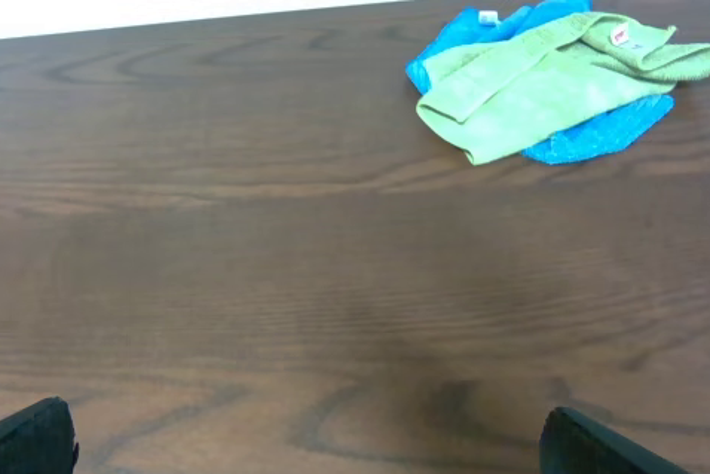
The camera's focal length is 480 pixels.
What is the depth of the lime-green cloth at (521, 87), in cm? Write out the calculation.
Real size ≈ 25.6 cm
Edges: (423, 120), (667, 39)
Apparent size = √((667 − 423)² + (120 − 39)²) = 257 px
Depth = focal length × real size ÷ apparent size = 480 × 25.6 ÷ 257 = 47.8 cm
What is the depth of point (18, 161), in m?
0.503
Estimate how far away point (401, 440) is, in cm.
30.6
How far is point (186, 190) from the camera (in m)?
0.456
